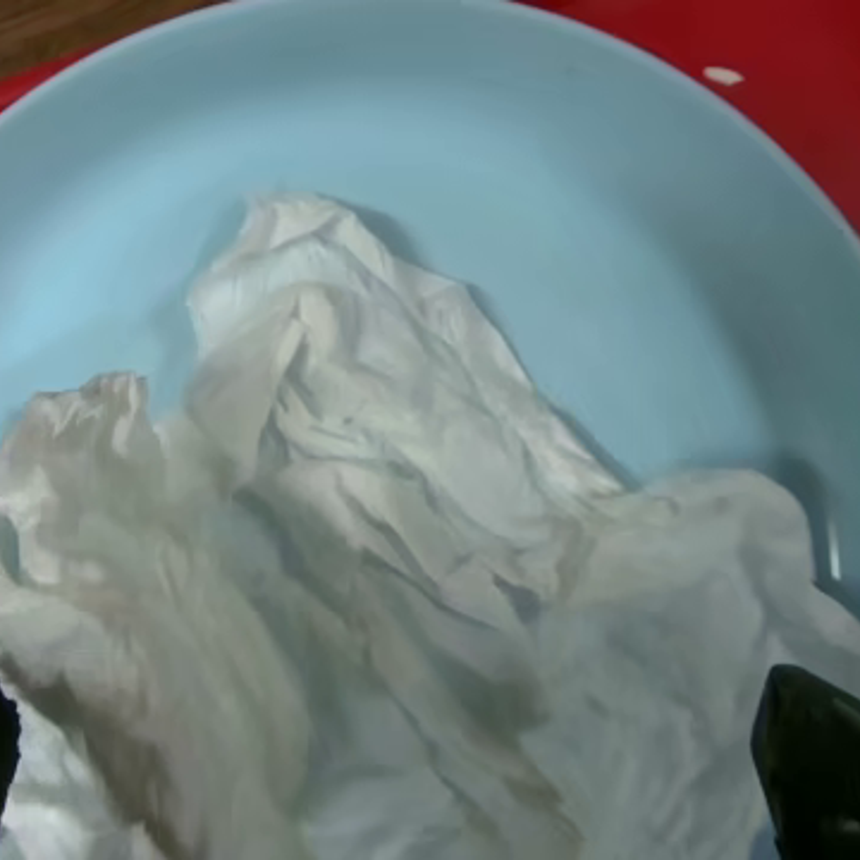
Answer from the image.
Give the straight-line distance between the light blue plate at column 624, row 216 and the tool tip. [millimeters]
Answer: 93 millimetres.
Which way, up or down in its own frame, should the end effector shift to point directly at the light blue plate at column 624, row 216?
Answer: Up.
